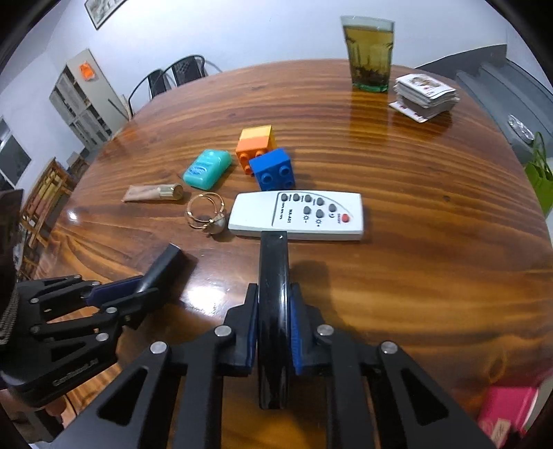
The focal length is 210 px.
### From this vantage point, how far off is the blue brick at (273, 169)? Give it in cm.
16.6 cm

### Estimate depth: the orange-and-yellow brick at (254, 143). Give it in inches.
7.3 in

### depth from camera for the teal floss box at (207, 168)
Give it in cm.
20.6 cm

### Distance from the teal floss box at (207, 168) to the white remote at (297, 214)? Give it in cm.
11.4 cm

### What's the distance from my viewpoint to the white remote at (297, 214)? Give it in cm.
15.6 cm

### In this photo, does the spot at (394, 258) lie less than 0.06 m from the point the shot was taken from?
no

